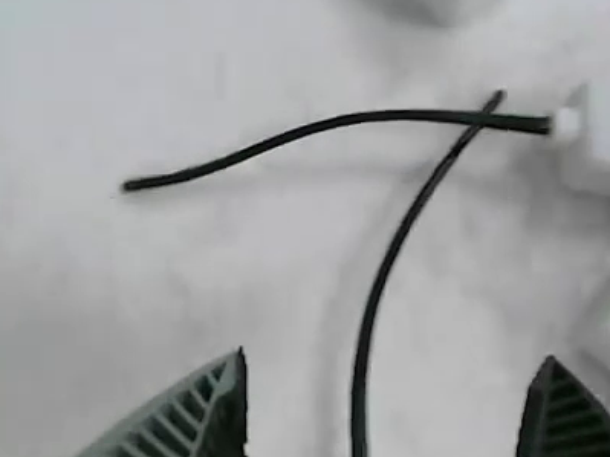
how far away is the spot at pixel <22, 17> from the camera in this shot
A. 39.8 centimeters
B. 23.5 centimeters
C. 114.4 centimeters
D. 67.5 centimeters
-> B. 23.5 centimeters
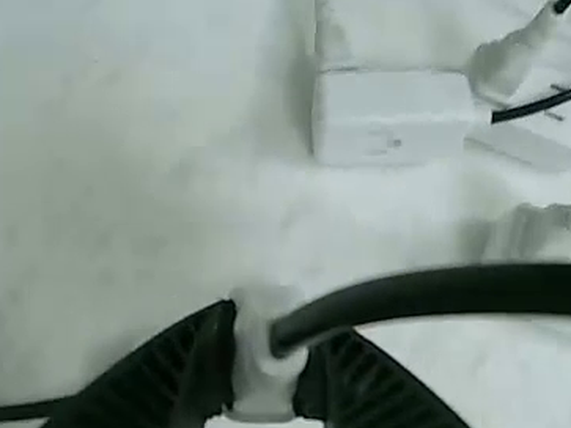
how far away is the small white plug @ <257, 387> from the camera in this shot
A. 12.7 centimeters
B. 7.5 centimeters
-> A. 12.7 centimeters
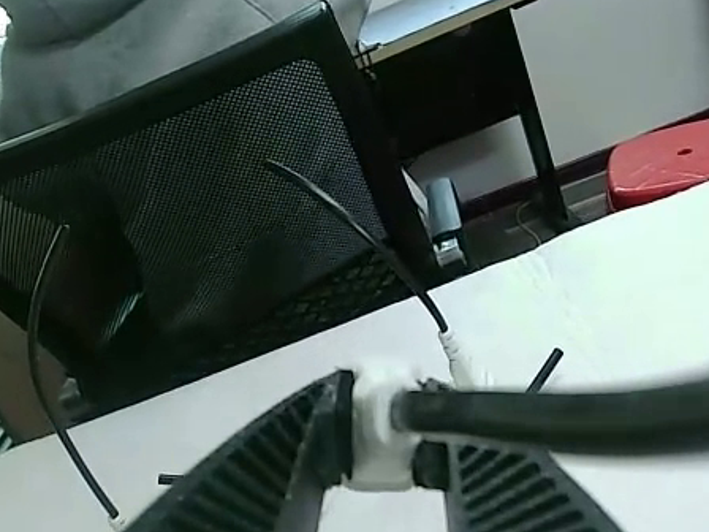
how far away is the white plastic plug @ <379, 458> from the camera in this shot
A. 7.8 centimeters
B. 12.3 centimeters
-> B. 12.3 centimeters
